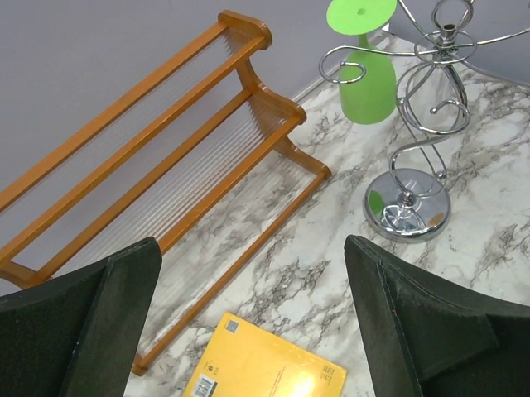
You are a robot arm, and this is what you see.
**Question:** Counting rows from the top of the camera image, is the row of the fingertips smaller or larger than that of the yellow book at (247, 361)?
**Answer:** Smaller

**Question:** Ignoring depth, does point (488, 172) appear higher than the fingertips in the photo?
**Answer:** Yes

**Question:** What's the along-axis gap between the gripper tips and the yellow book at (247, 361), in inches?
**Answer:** 2.0 inches

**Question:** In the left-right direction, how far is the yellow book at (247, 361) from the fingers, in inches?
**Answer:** Left by 1.0 inches

